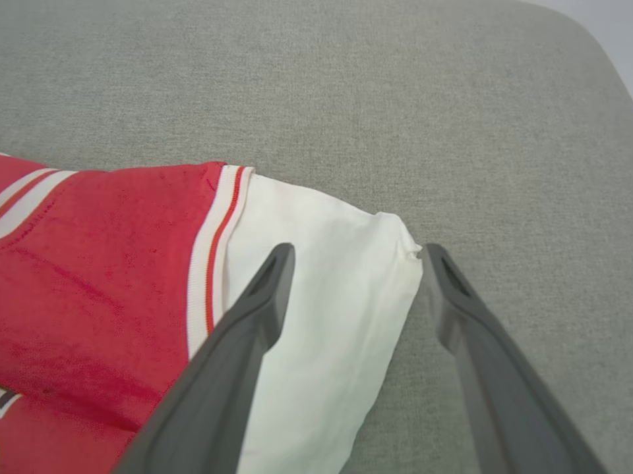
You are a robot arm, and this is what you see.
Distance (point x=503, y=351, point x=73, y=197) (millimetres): 191
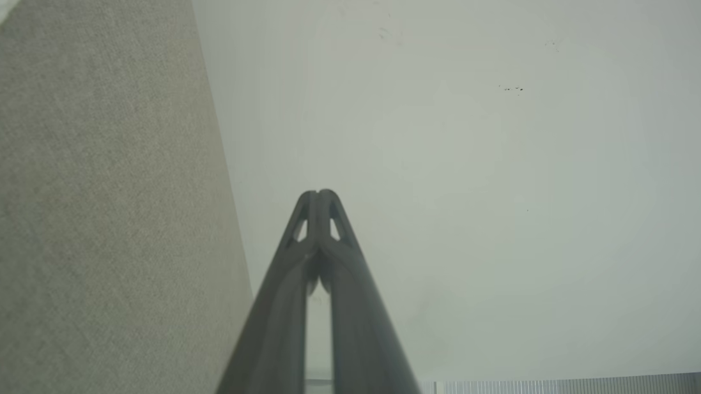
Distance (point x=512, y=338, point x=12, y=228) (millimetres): 1105
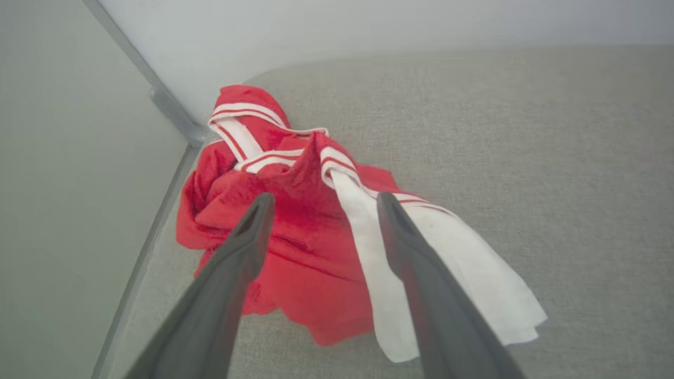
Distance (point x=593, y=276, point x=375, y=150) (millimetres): 181
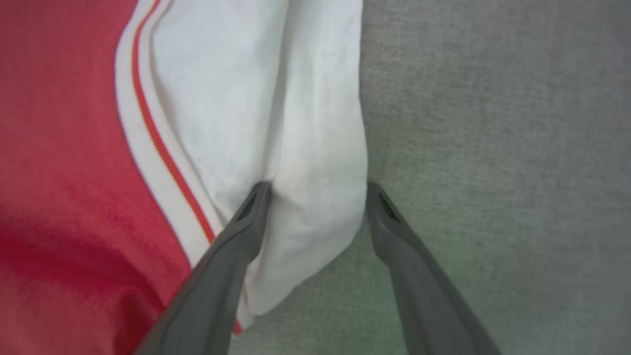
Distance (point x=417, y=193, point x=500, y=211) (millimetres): 37
